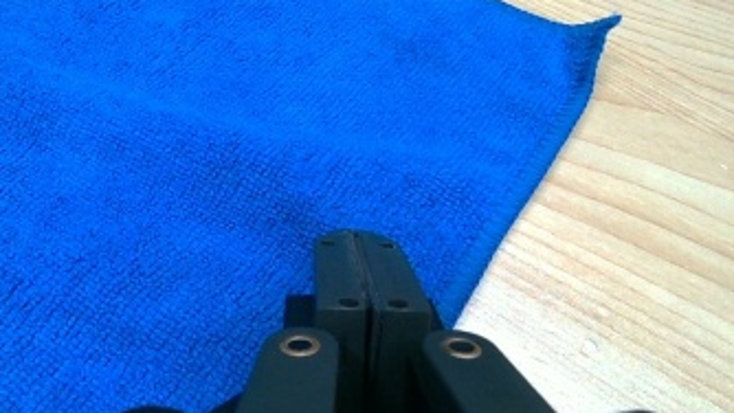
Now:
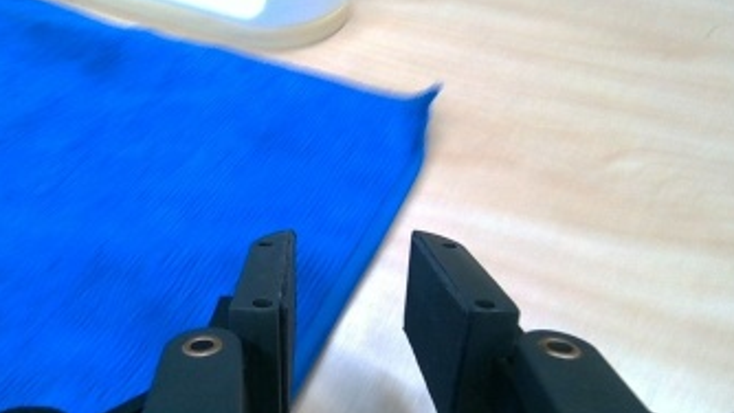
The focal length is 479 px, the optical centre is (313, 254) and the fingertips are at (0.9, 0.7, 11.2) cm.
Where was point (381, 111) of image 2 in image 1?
[540, 36]
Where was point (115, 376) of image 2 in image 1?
[251, 278]
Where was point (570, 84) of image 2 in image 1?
out of view
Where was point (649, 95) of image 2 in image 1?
out of view
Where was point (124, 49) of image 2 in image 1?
out of view
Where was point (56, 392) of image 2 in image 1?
[186, 288]
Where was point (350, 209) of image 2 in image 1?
[506, 140]
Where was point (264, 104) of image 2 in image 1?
[410, 8]
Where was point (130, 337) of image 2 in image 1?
[265, 239]
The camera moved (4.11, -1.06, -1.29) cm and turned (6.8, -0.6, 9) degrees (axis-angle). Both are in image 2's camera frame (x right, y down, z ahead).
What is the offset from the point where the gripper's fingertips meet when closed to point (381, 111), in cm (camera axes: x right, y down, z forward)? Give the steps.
In image 1: (540, 36)
Lens distortion: small
Without the rotation = (540, 36) rotated by (-6.8, 0.6, -9) degrees = (504, 69)
Disparity in x = 504 − 381 = 123 px
Pixels from centre = 504 − 313 = 191 px
Depth = (focal length × move right − pixels from centre × move ahead) ÷ disparity = (479 × 4.11 − 191 × (-1.29)) ÷ 123 = (1968.69 − (-246.39)) ÷ 123 = 2215.08 ÷ 123 = 18.0 cm
Right of the camera = (x − centre x) × depth ÷ focal length = (381 − 313) × 18.0 ÷ 479 = 2.6 cm
Down from the camera = (y − centre y) × depth ÷ focal length = (111 − 254) × 18.0 ÷ 479 = -5.4 cm
From the fingertips = (right, down, depth) − fingertips = (2.6, -5.4, 18.0) − (0.9, 0.7, 11.2) = (1.7, -6.1, 6.8) cm
Between the fingers? no
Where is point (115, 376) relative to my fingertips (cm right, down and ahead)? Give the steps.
In image 1: (251, 278)
Lens distortion: small
Without the rotation = (251, 278) rotated by (-6.8, 0.6, -9) degrees = (264, 345)
Disparity in x = 264 − 115 = 149 px
Pixels from centre = 264 − 313 = -49 px
Depth = (focal length × move right − pixels from centre × move ahead) ÷ disparity = (479 × 4.11 − (-49) × (-1.29)) ÷ 149 = (1968.69 − 63.21) ÷ 149 = 1905.48 ÷ 149 = 12.8 cm
Right of the camera = (x − centre x) × depth ÷ focal length = (115 − 313) × 12.8 ÷ 479 = -5.3 cm
Down from the camera = (y − centre y) × depth ÷ focal length = (376 − 254) × 12.8 ÷ 479 = 3.3 cm
From the fingertips = (right, down, depth) − fingertips = (-5.3, 3.3, 12.8) − (0.9, 0.7, 11.2) = (-6.2, 2.6, 1.6) cm
Between the fingers? no
